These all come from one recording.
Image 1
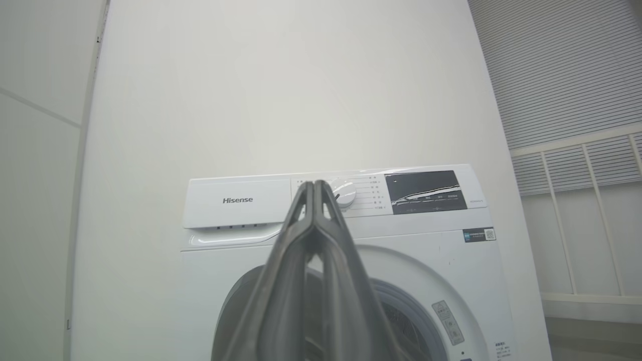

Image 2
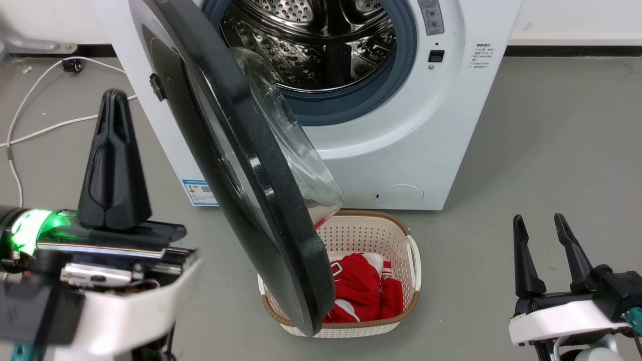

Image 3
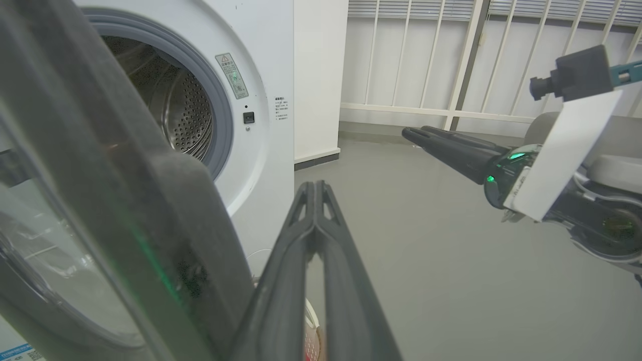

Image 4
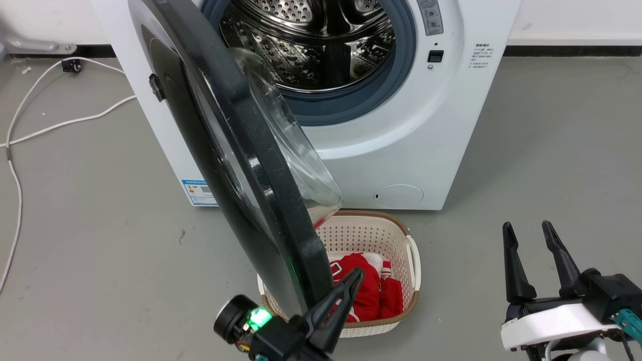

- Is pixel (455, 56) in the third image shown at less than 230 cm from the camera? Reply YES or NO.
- YES
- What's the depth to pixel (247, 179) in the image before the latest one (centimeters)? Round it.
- 55 cm
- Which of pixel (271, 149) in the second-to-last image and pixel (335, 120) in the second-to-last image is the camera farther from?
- pixel (335, 120) in the second-to-last image
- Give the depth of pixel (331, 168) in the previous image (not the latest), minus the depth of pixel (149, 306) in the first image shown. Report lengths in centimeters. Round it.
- 47 cm
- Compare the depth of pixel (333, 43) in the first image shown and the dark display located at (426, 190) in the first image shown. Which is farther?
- pixel (333, 43) in the first image shown
